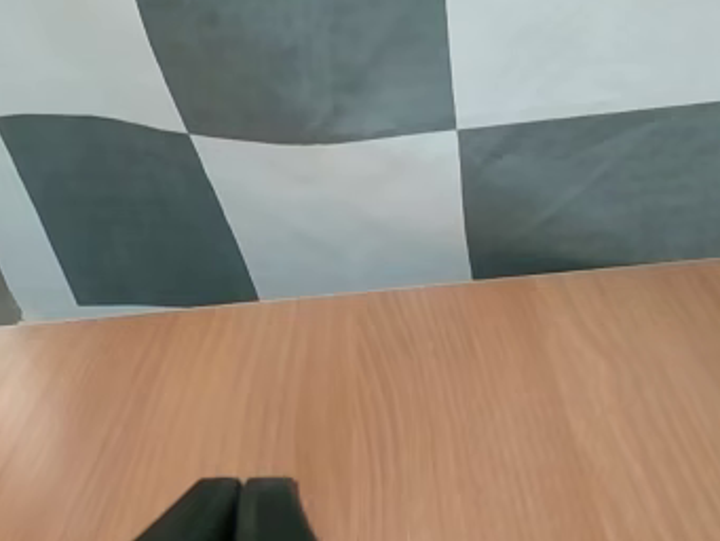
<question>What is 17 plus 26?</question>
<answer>17 plus 26 is 43.</answer>
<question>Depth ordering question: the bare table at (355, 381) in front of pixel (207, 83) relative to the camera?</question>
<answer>Yes</answer>
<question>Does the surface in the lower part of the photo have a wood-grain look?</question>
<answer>Yes, it has a wood-grain look.</answer>
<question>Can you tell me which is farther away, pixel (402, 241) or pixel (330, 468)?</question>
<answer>Pixel (402, 241) is deeper.</answer>
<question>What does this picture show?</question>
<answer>It shows an empty wood-look surface in front of a checkered backdrop, with dark gripper tips at the bottom edge.</answer>
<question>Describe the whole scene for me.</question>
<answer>A flat surface with a light brown wood grain fills the lower part of the view, with nothing resting on it. Behind it is a backdrop of large dark grey and whitish checks. The dark tips of what looks like the gripper poke in at the bottom edge.</answer>
